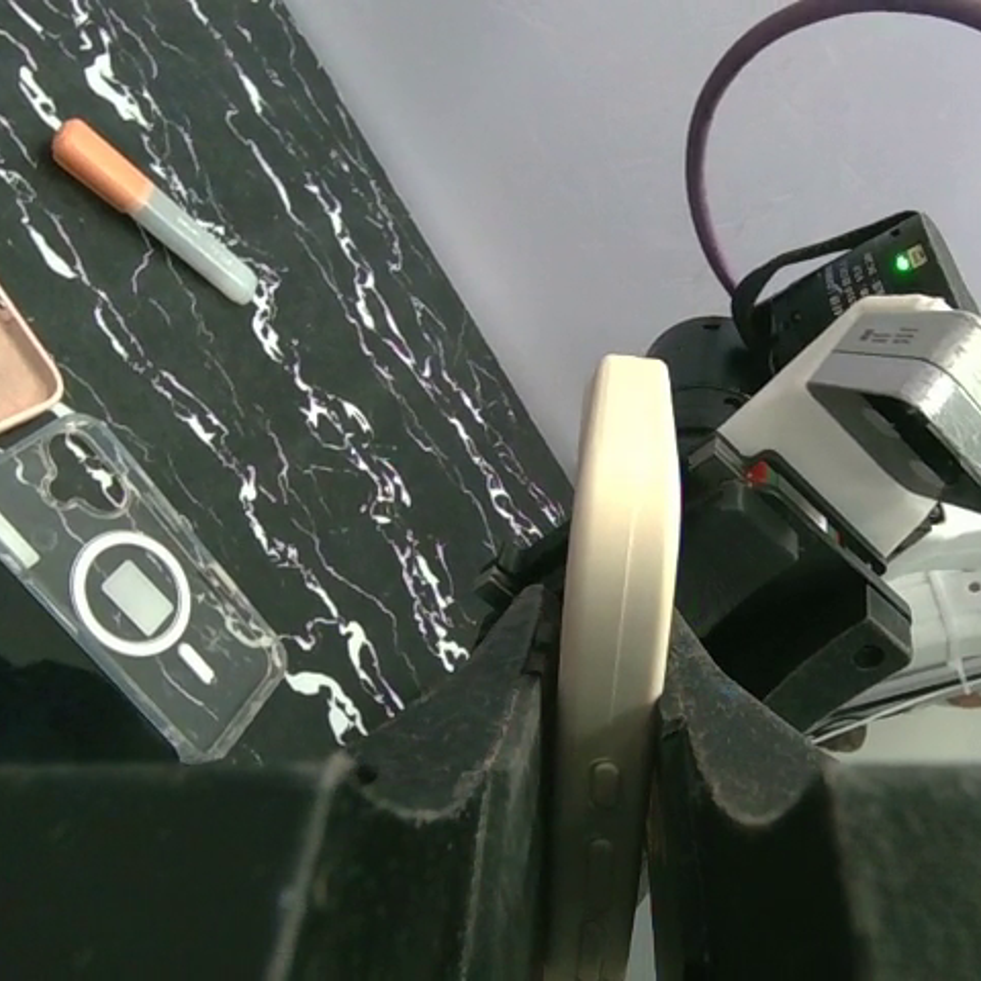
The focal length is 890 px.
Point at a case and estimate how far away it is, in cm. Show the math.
Position in the image: (64, 505)
Endpoints: (12, 447), (254, 713)
Size in the image = sqrt((254 - 12)^2 + (713 - 447)^2) = 360 px
True size ≈ 15.3 cm
Depth = focal length * true size / size in the image = 890 * 15.3 / 360 = 37.8 cm
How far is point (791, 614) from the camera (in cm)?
22.5
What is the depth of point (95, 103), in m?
0.46
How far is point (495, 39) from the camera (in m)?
0.69
